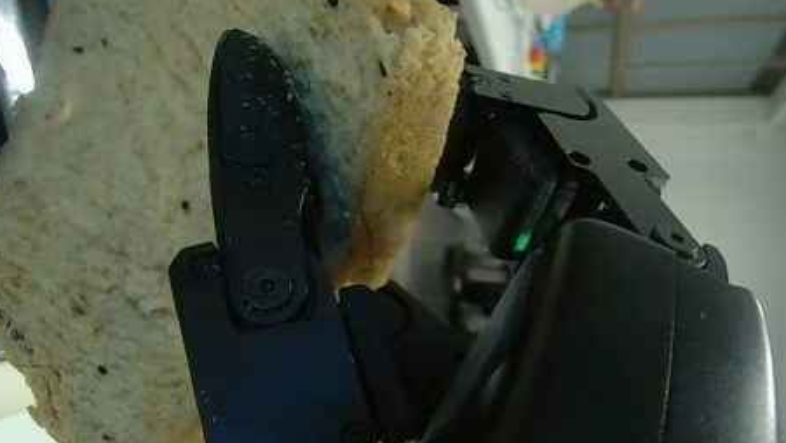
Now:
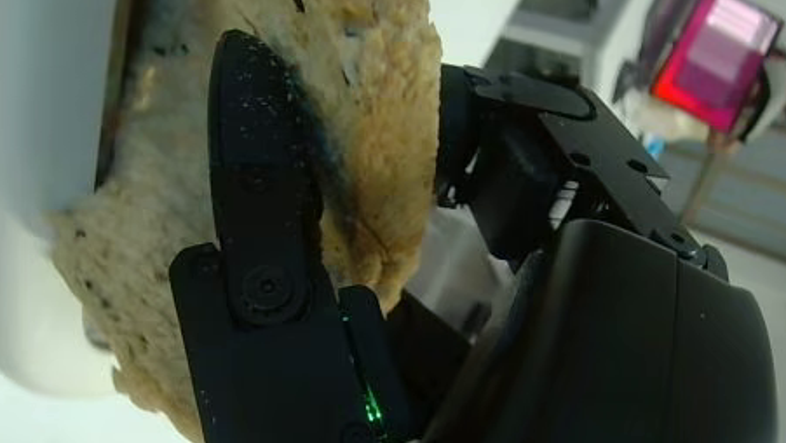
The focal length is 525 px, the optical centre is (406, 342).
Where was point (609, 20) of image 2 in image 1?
out of view
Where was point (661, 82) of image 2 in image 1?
out of view
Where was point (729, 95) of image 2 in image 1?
out of view
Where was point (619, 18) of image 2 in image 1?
out of view
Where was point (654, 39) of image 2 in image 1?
out of view
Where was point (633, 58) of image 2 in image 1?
out of view
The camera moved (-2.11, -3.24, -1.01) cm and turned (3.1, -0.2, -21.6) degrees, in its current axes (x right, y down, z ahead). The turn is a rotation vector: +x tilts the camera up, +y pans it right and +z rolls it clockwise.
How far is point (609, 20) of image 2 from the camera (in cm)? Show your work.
Same point in image 1: out of view, so can't triangulate
Depth by eye ≈ 111.4 cm
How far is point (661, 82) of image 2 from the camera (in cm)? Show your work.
Same point in image 1: out of view, so can't triangulate
Depth by eye ≈ 148.2 cm
